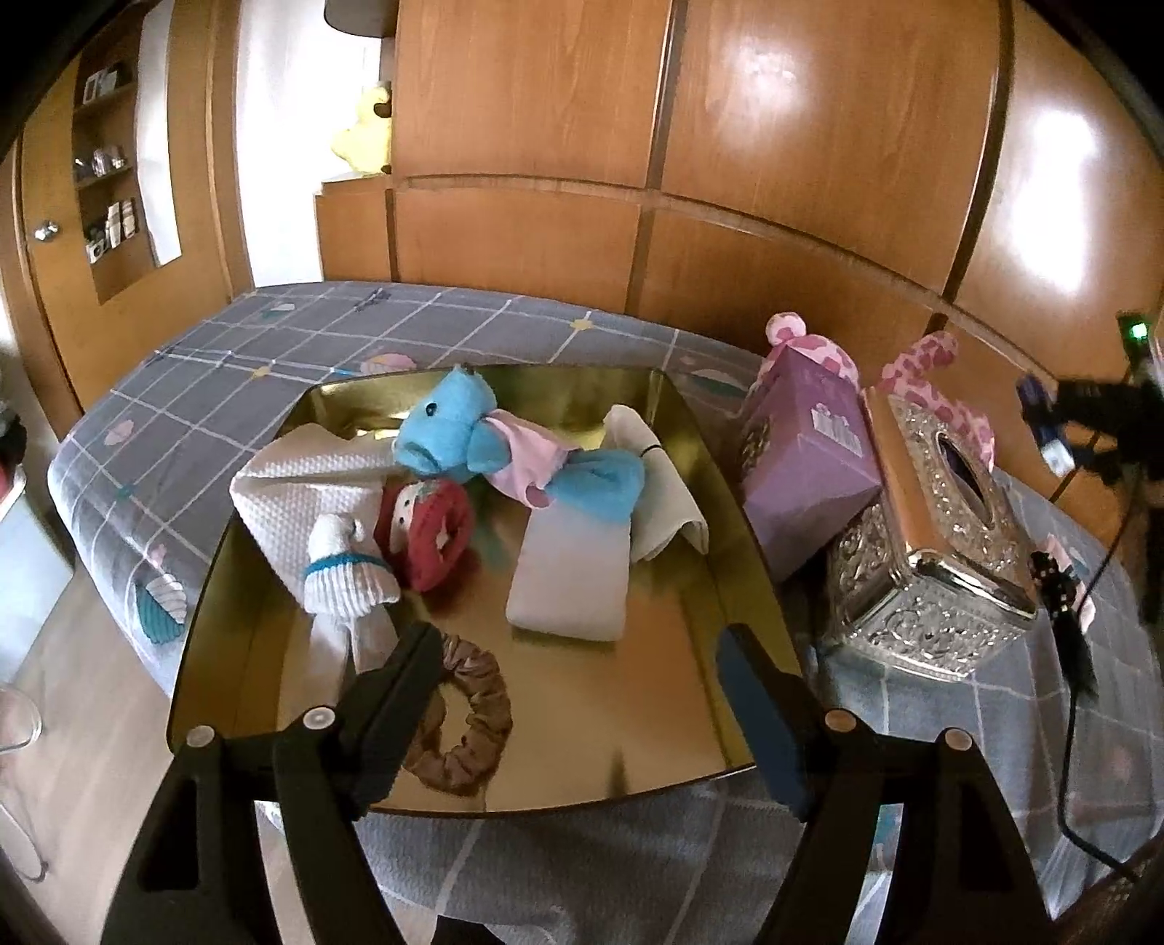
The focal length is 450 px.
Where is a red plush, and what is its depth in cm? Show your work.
Pixel: (422, 533)
Edges: (409, 588), (435, 480)
Size in the image = √((435 − 409)² + (588 − 480)²) = 111 px
True size ≈ 5.7 cm
Distance from the camera = focal length × true size / size in the image = 450 × 5.7 / 111 = 23.1 cm
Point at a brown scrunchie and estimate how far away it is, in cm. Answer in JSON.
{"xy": [471, 667], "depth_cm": 18.6}
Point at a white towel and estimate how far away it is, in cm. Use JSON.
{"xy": [664, 509], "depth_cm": 24.4}
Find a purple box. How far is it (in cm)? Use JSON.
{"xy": [810, 470], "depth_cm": 20.5}
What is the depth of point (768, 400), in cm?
26.0
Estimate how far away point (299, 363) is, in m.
0.410
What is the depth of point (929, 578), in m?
0.156
